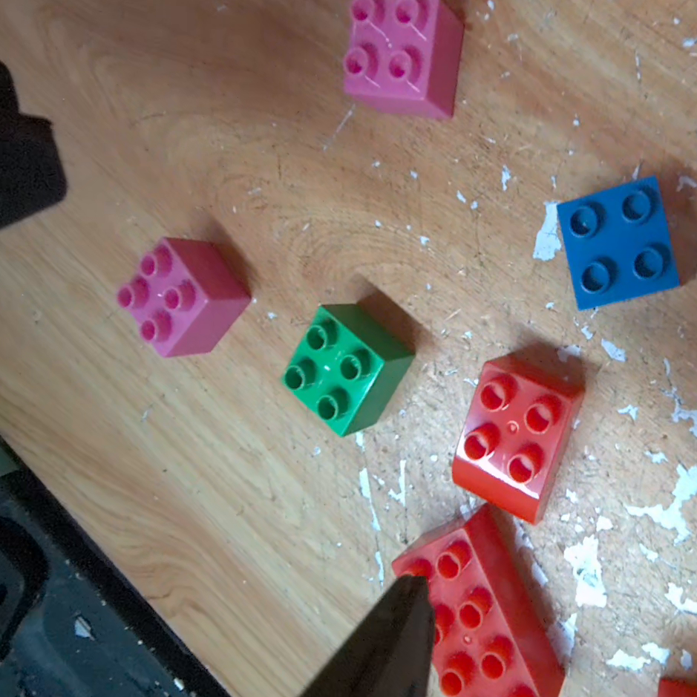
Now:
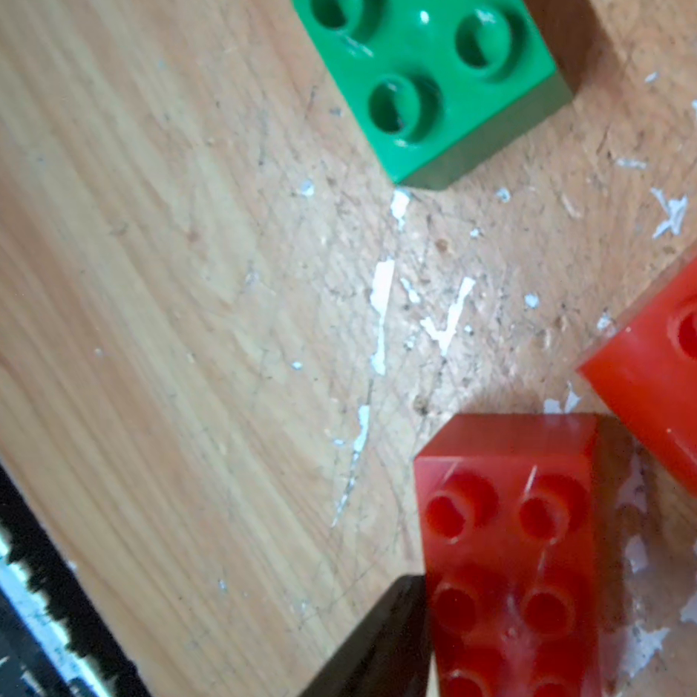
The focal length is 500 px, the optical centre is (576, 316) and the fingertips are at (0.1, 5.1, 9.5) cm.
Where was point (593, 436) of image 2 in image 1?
[487, 519]
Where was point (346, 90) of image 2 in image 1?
[310, 408]
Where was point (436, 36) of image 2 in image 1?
[334, 372]
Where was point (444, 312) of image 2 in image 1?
[397, 483]
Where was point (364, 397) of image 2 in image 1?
[375, 547]
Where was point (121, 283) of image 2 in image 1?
[247, 539]
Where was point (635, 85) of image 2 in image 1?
[439, 338]
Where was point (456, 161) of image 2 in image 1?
[368, 413]
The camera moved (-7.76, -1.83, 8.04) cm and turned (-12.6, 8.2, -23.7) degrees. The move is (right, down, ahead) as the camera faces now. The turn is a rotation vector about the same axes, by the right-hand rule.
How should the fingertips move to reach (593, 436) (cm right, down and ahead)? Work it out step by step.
In image 1: (487, 519)
Lens distortion: small
With the camera's turn undone = (487, 519) rotated by (12.6, -8.2, 23.7) degrees = (367, 343)
Parallax in x = 367 - 593 = -226 px
Pixels from centre = 367 - 576 = -209 px
Depth = (focal length × move right - pixels from centre × move ahead) / parallax = (500 × (-7.76) - (-209) × 8.04) / (-226) = (-3880 - (-1680.36)) / (-226) = -2199.64 / (-226) = 9.7 cm
Right of the camera = (x - centre x) × depth / focal length = (593 - 576) × 9.7 / 500 = 0.3 cm
Down from the camera = (y - centre y) × depth / focal length = (436 - 316) × 9.7 / 500 = 2.3 cm
Offset = (right, down, depth) - fingertips = (0.3, 2.3, 9.7) - (0.1, 5.1, 9.5) = (0.2, -2.8, 0.2) cm
Is that point where the fingertips would close? no
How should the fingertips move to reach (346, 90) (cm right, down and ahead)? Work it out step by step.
In image 1: (310, 408)
Lens distortion: small
With the camera's turn undone = (310, 408) rotated by (12.6, -8.2, 23.7) degrees = (216, 161)
Parallax in x = 216 - 346 = -130 px
Pixels from centre = 216 - 576 = -360 px
Depth = (focal length × move right - pixels from centre × move ahead) / parallax = (500 × (-7.76) - (-360) × 8.04) / (-130) = (-3880 - (-2894.4)) / (-130) = -985.6 / (-130) = 7.6 cm
Right of the camera ≈ -3.5 cm
Down from the camera ≈ -3.2 cm
Offset = (right, down, depth) - fingertips = (-3.5, -3.2, 7.6) - (0.1, 5.1, 9.5) = (-3.6, -8.3, -1.9) cm
Is that point where the fingertips would close? no
